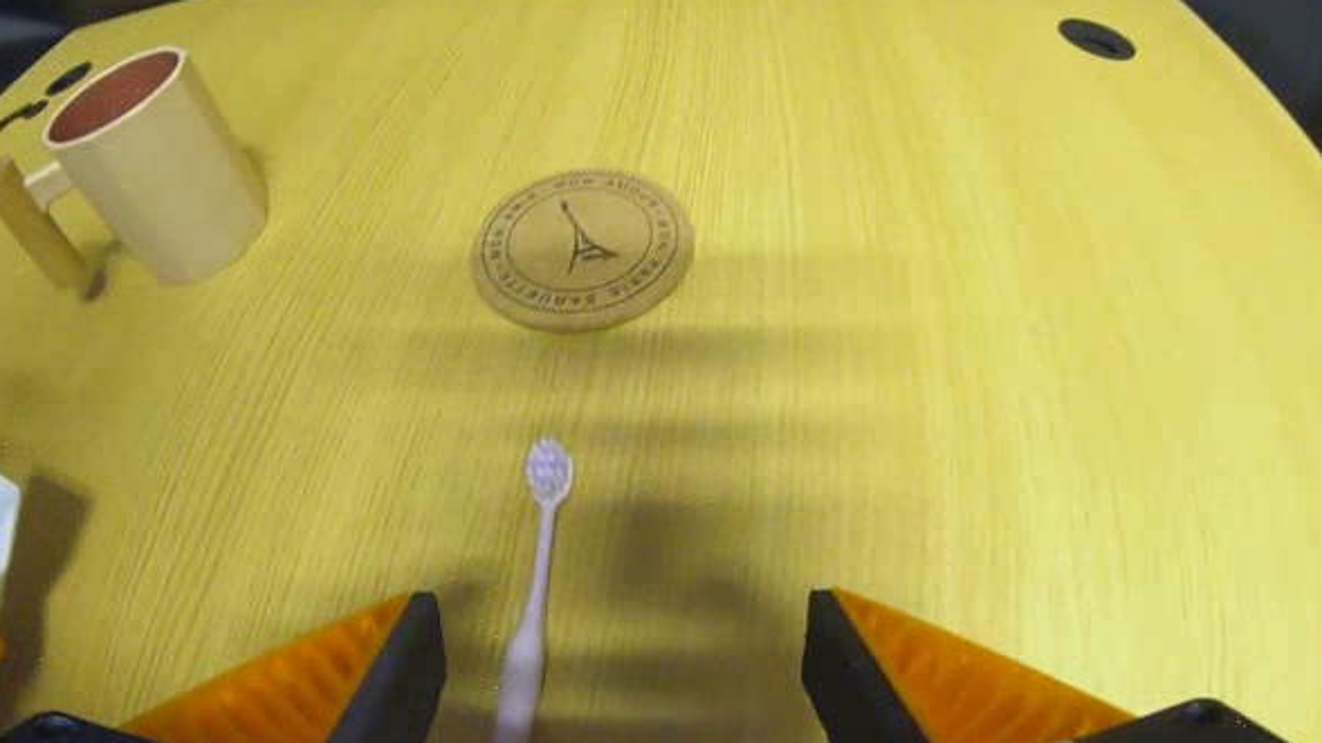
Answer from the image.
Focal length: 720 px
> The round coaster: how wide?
Around 9.2 cm, I'd say.
